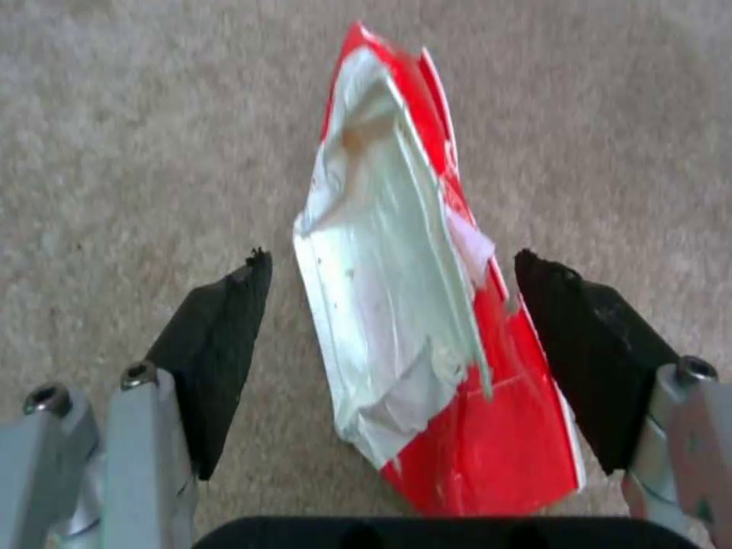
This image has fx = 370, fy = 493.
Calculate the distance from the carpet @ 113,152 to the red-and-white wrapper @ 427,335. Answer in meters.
0.155 m

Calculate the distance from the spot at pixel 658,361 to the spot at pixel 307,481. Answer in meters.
0.118 m

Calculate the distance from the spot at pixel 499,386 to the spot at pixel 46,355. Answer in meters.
0.173 m

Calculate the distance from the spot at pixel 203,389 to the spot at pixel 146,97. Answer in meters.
0.147 m

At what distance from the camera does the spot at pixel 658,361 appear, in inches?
3.2 in

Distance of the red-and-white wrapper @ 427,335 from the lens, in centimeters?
12.8 cm

